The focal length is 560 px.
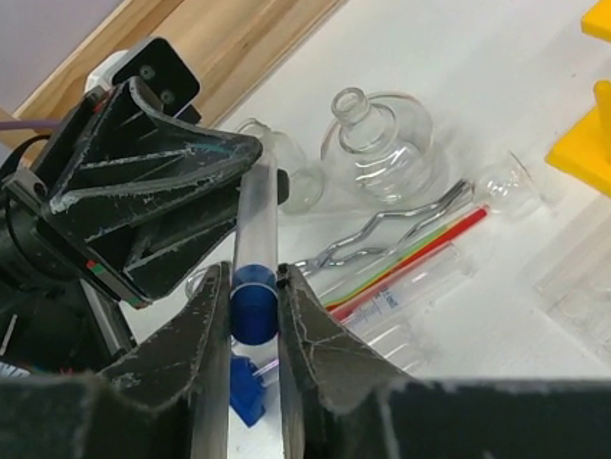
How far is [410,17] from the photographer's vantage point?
48.1 centimetres

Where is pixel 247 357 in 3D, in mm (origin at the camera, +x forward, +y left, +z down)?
(399, 41, 91)

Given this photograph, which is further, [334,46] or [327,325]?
[334,46]

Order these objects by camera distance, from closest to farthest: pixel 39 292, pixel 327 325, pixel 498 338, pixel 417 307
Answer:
pixel 327 325 → pixel 39 292 → pixel 498 338 → pixel 417 307

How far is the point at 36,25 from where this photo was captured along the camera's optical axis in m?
0.62

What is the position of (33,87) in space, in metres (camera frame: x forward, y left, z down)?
(0.657, 0.333, -0.174)

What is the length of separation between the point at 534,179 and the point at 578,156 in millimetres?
30

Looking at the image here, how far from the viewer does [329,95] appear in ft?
1.59

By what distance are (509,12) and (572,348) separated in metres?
0.26

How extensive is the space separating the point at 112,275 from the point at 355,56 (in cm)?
34.1

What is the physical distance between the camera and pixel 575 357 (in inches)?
12.09

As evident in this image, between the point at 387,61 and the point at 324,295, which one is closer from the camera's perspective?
the point at 324,295

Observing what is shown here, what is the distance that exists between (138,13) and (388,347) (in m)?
0.51

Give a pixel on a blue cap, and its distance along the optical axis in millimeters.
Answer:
(253,301), 128 millimeters

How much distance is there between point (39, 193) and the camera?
21.0 cm

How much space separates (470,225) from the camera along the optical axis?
14.45 inches

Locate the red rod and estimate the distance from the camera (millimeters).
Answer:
(414, 256), 374 millimeters

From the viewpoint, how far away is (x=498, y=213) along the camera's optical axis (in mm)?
364

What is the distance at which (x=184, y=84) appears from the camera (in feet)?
1.03
